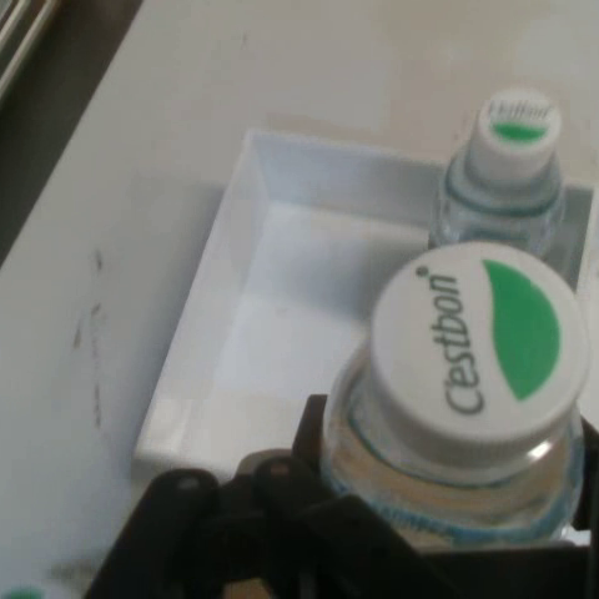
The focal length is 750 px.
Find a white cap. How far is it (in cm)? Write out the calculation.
Position in the image: (519, 124)
Endpoints: (499, 184), (530, 89)
Apparent size = sqrt((530 - 499)**2 + (184 - 89)**2) = 100 px
Real size ~ 3.8 cm
Depth = focal length * real size / apparent size = 750 * 3.8 / 100 = 28.5 cm
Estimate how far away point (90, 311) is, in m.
0.490
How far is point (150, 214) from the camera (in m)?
0.511
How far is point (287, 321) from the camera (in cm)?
46.9
